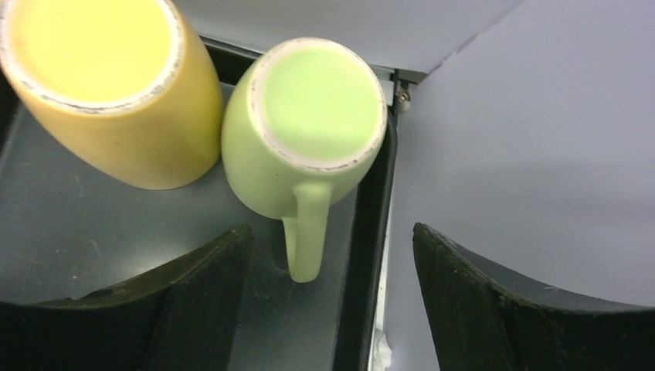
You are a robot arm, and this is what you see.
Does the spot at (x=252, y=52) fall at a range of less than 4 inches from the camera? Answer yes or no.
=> No
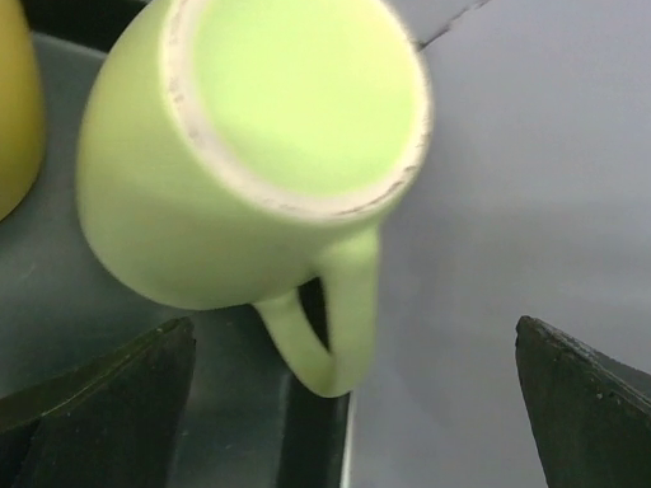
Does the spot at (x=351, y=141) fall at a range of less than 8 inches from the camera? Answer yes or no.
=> Yes
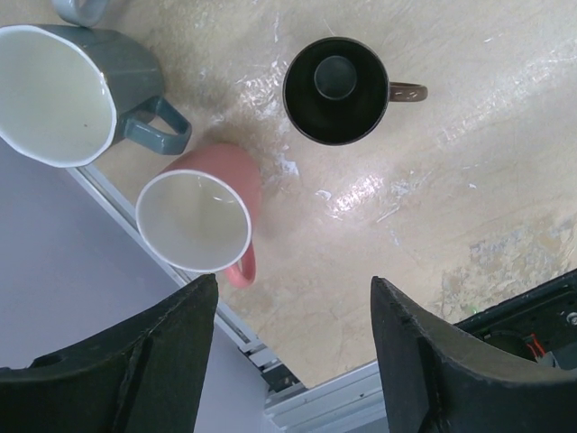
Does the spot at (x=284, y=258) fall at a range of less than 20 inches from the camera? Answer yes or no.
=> Yes
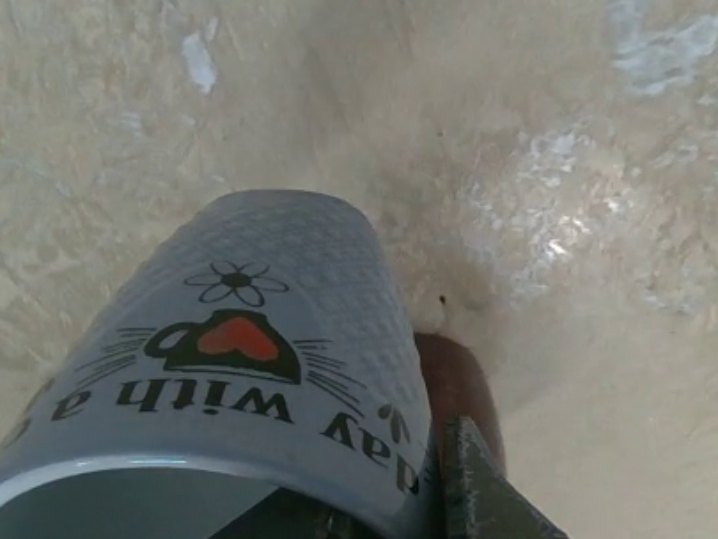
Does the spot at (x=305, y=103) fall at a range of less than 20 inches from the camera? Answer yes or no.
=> Yes
